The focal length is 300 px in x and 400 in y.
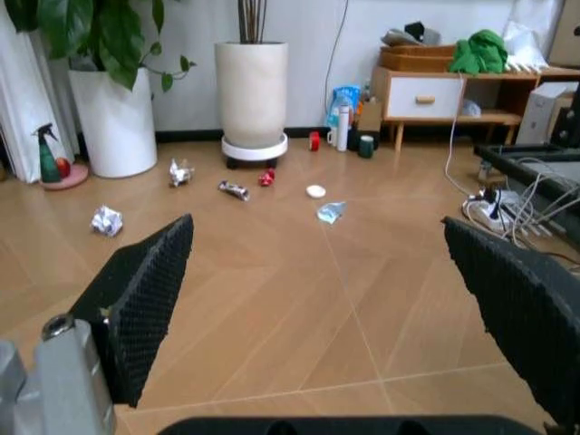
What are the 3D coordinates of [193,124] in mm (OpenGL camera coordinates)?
(-661, 495, -2040)

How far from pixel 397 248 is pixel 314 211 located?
1.249 ft

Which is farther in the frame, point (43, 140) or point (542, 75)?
point (542, 75)

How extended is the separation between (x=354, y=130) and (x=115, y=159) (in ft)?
4.629

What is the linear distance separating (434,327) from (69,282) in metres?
1.143

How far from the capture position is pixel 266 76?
4.875 ft

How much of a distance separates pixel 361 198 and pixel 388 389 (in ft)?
2.740

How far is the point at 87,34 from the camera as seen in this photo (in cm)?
119.0

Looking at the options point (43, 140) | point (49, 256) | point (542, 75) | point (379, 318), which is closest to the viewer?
point (379, 318)

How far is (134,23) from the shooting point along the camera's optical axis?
1305mm

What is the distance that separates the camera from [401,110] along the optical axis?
72.68 inches

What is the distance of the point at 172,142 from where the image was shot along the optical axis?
2.017 m

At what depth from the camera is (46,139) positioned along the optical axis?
1.423 meters

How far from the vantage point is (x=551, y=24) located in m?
2.035

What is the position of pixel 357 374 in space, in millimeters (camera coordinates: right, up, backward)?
(171, -288, -720)

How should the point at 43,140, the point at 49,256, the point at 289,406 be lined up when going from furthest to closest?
the point at 43,140 → the point at 49,256 → the point at 289,406

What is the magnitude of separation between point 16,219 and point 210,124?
3.755 feet

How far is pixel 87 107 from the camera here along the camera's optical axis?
143.2 centimetres

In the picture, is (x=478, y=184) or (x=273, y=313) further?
(x=478, y=184)

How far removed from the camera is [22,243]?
109.5 cm

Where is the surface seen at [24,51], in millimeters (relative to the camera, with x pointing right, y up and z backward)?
(-1229, 587, -1348)

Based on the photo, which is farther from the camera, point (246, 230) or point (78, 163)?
point (78, 163)

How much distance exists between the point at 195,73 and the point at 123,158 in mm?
666
